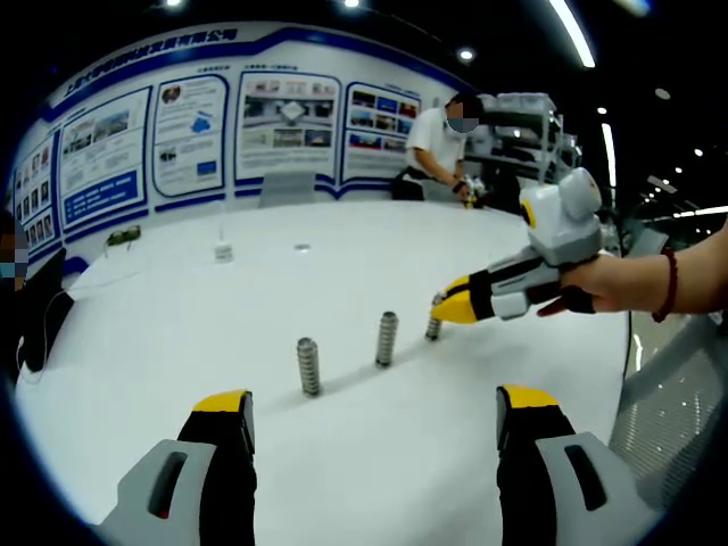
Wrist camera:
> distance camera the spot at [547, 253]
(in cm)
16.1 cm
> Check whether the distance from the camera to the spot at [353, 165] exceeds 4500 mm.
No
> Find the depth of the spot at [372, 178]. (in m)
2.424 m
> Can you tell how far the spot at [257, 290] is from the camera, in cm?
33.4 cm
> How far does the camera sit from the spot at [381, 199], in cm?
260.8 cm
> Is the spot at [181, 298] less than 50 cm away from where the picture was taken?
Yes
